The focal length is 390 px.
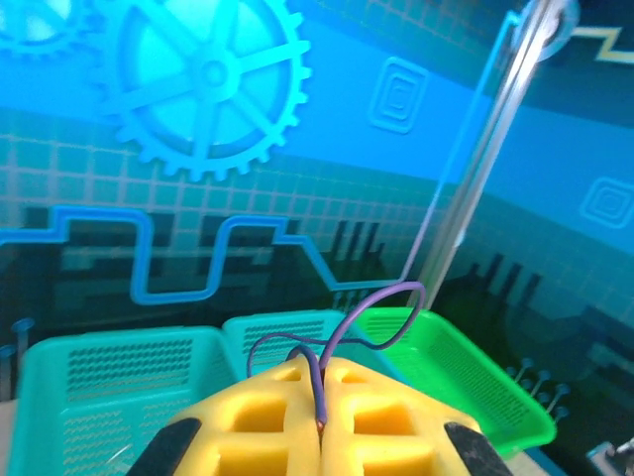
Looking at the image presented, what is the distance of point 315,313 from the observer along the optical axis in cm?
75.5

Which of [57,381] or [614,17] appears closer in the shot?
[57,381]

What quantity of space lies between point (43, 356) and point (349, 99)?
568 millimetres

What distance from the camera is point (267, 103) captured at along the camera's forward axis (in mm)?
551

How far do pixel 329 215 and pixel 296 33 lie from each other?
305mm

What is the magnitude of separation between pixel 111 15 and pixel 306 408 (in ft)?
1.599

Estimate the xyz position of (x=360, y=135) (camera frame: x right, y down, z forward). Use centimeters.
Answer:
(7.4, -17.6, 66.4)

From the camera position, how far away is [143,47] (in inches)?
17.29

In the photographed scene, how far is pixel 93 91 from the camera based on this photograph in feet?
1.417

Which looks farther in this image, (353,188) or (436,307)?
(436,307)

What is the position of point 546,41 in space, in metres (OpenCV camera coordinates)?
(0.450, -0.384, 0.747)

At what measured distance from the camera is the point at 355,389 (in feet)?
0.243

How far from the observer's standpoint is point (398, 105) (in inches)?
26.78

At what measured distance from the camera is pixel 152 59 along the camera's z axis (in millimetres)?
449

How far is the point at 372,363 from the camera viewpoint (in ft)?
2.272

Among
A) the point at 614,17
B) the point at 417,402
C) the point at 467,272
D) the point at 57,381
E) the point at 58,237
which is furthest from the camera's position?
the point at 467,272

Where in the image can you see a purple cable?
[342,338]

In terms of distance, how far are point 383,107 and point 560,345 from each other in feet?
1.828
